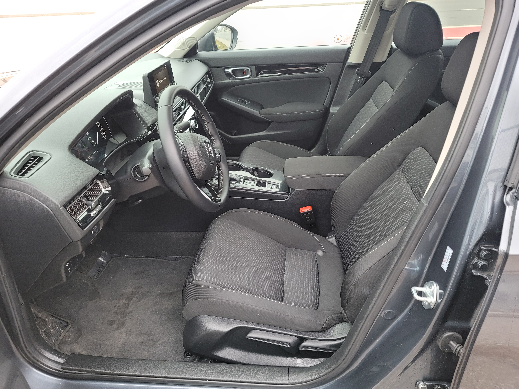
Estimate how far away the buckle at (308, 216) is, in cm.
141.4
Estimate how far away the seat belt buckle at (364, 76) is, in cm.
189.1
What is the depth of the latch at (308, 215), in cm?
141.4
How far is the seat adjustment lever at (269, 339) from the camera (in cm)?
97.3
